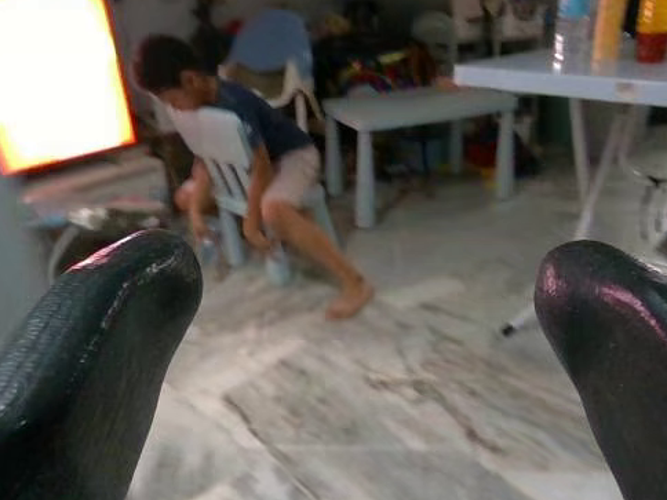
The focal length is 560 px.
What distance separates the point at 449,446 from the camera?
1.23m

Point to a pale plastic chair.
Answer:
[219,143]

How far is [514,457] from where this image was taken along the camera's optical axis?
3.907 ft

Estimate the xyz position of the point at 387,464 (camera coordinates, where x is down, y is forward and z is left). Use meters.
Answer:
(0.452, 1.193, -0.114)

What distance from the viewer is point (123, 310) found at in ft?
0.24

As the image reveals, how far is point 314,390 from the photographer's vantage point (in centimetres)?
141.8

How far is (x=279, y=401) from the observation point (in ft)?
4.57

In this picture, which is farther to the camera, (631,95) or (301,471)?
(301,471)

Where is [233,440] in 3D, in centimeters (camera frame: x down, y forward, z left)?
(43.3, 128.8, 22.8)

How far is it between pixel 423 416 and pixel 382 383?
14.8 cm

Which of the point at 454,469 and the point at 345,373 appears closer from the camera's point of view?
the point at 454,469

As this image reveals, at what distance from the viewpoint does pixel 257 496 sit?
3.764 feet

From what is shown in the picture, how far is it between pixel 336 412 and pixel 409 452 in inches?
8.10

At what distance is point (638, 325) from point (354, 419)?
1.30 meters

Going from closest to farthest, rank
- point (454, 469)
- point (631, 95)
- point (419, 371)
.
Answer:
point (631, 95) < point (454, 469) < point (419, 371)

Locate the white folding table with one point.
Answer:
(637, 77)

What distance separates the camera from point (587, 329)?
0.09 metres

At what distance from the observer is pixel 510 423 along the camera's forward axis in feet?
4.18

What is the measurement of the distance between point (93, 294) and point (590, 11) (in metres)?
1.22
